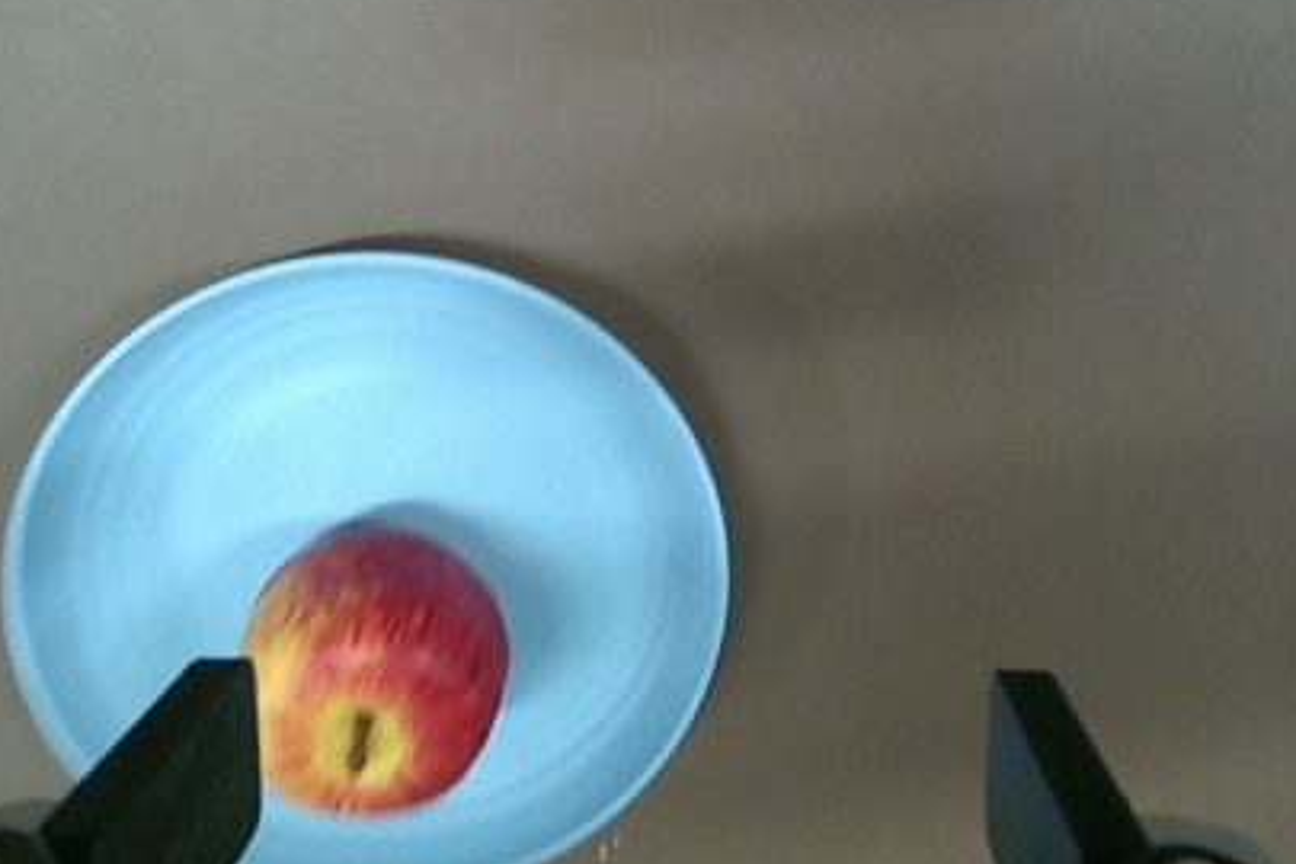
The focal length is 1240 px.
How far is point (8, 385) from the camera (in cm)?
35.1
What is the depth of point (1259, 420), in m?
0.399
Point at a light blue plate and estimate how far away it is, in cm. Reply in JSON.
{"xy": [420, 388], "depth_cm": 35.7}
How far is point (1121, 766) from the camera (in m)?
0.421
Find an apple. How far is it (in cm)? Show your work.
Pixel: (379, 641)
Edges: (357, 522), (401, 807)
Size in pixels = sqrt((401 - 357)^2 + (807 - 522)^2) = 288 px
Real size ≈ 7.6 cm
Distance = focal length * real size / size in pixels = 1240 * 7.6 / 288 = 32.7 cm
